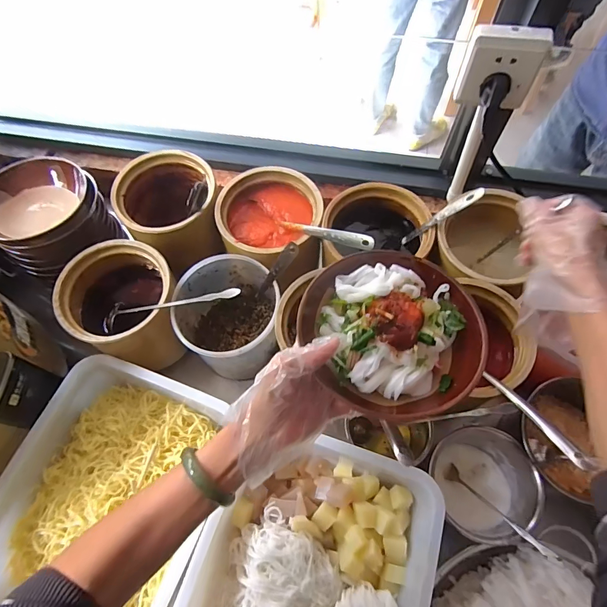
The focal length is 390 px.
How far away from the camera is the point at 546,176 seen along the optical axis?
1.10m

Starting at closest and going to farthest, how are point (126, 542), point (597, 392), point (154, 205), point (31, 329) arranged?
point (126, 542) < point (597, 392) < point (31, 329) < point (154, 205)

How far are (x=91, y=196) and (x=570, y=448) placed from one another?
2.307 ft

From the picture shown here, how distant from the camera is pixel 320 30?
2.39m

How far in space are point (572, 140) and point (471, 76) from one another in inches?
25.71

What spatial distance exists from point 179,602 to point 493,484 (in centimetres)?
44.0

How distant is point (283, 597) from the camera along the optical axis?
440 mm

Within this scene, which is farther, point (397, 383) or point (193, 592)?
point (193, 592)

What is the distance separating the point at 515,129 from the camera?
7.760ft

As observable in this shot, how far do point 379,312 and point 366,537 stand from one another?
1.010ft

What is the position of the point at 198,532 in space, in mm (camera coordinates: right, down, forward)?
(-128, 281, 456)

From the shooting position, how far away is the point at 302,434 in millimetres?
355

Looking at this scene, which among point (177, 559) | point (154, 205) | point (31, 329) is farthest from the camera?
point (154, 205)

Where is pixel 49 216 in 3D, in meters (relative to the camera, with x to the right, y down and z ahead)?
(-0.416, -0.141, 0.646)

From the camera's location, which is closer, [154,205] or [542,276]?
[542,276]

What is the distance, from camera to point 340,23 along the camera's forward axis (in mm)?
2367

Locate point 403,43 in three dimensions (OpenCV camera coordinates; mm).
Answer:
(435, -1125, 1808)

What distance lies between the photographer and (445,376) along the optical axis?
0.39 m

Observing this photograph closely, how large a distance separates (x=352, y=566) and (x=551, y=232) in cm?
45.8

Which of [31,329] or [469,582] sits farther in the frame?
[31,329]

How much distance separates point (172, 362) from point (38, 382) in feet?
0.61

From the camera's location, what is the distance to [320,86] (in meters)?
2.25

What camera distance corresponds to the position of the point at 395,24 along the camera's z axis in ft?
5.41
